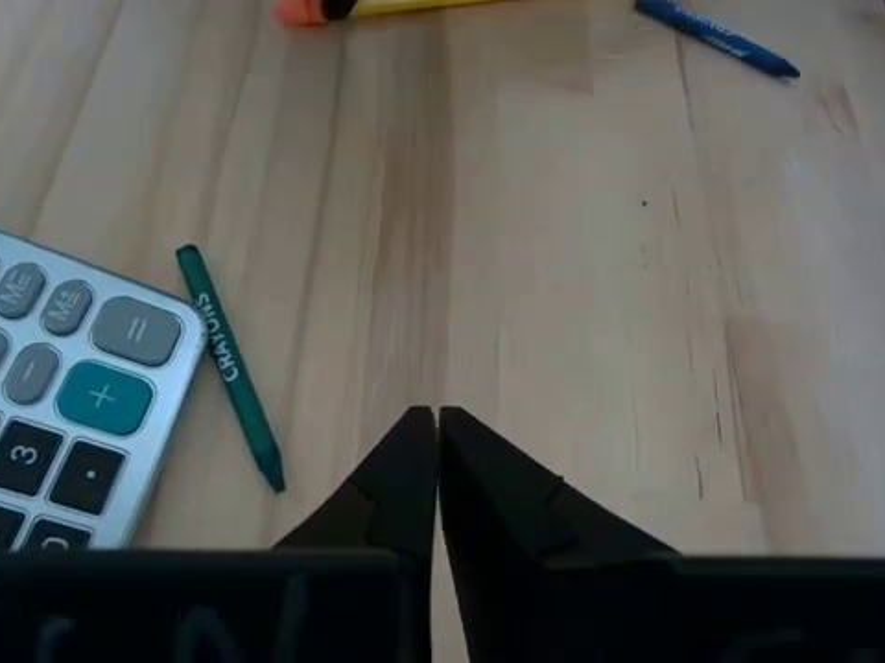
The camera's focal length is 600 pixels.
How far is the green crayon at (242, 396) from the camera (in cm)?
20.0
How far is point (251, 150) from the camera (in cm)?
22.9
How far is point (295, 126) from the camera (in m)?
0.237
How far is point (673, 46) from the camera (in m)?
0.295
